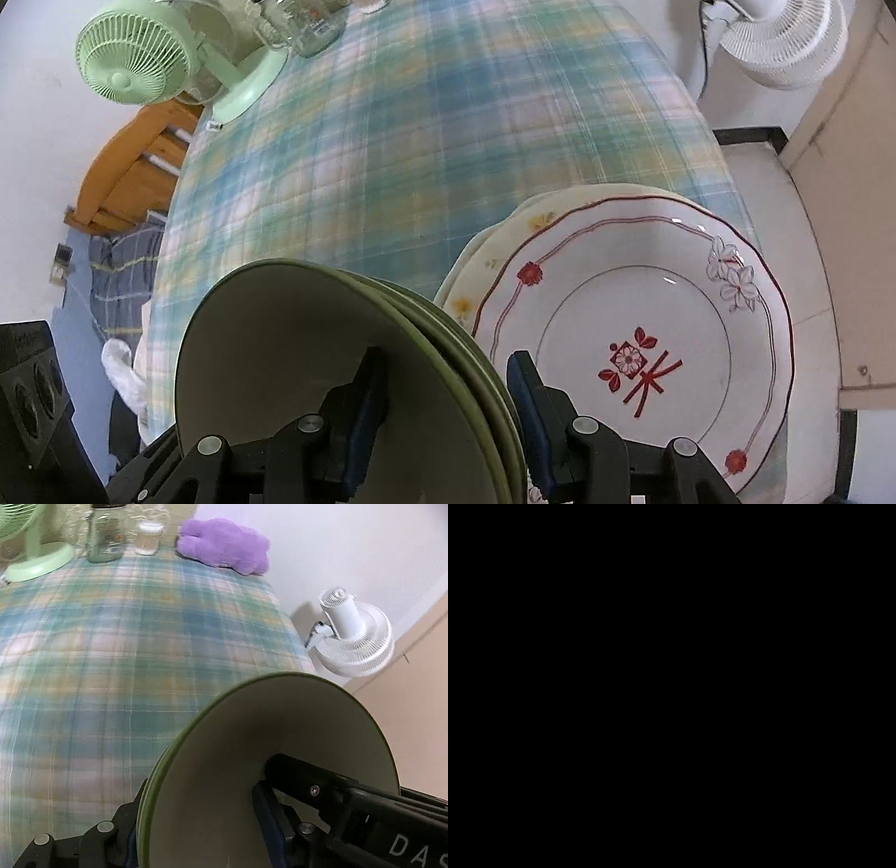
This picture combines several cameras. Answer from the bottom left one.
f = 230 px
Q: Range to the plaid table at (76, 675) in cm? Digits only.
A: 21.5
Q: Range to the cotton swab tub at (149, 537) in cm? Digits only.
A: 39.0
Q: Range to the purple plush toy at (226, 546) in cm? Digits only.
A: 44.0
